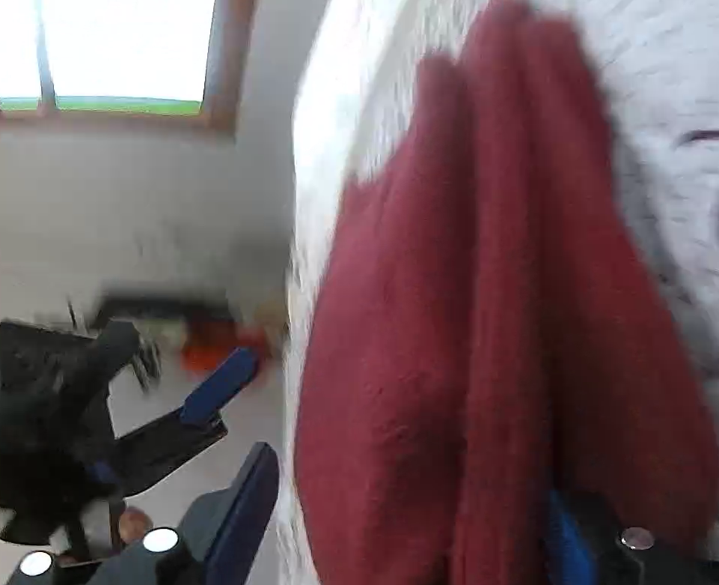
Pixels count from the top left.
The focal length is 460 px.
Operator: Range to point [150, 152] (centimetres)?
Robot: 220.0 centimetres.
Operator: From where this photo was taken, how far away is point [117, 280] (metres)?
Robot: 2.539 metres.
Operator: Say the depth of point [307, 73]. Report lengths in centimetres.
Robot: 133.9 centimetres.
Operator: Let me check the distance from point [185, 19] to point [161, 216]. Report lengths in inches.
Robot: 46.8 inches.
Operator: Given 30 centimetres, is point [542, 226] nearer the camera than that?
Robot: Yep.
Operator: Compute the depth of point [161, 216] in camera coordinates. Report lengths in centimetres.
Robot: 254.3 centimetres.
